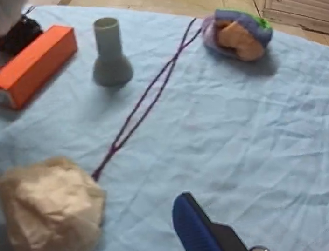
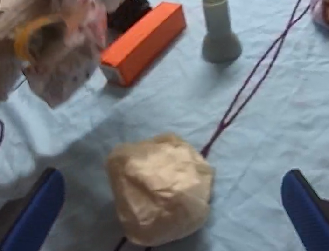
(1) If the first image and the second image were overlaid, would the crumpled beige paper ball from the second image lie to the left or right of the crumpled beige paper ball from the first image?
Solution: Right.
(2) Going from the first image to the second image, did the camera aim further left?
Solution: Yes.
